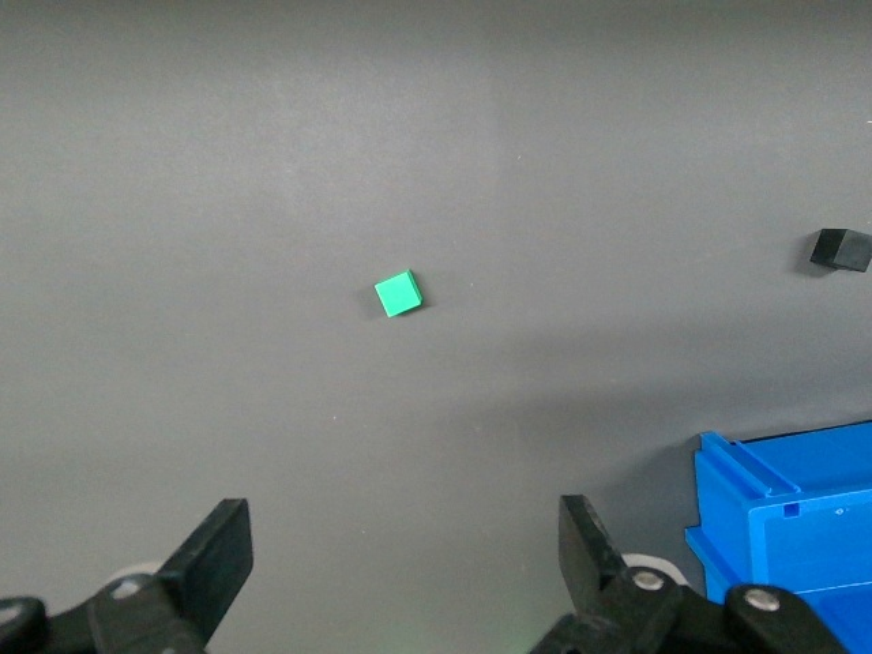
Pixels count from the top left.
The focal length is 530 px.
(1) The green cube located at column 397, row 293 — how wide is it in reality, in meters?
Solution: 0.043
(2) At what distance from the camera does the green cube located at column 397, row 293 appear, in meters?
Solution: 0.551
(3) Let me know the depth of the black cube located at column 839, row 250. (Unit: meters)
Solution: 0.506
